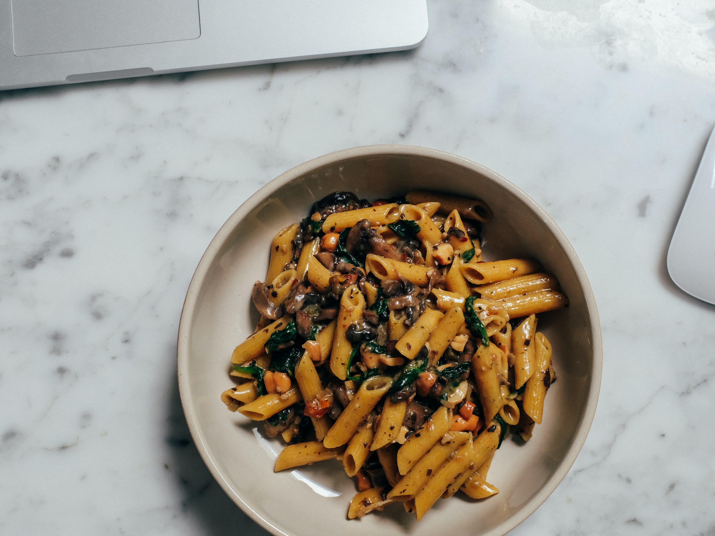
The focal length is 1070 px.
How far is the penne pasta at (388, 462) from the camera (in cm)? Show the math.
Edges: (380, 447), (395, 484)
True size ≈ 2.1 cm
Size in pixels = sqrt((395 - 380)^2 + (484 - 447)^2) = 40 px
Depth = focal length * true size / size in pixels = 1070 * 2.1 / 40 = 56.2 cm
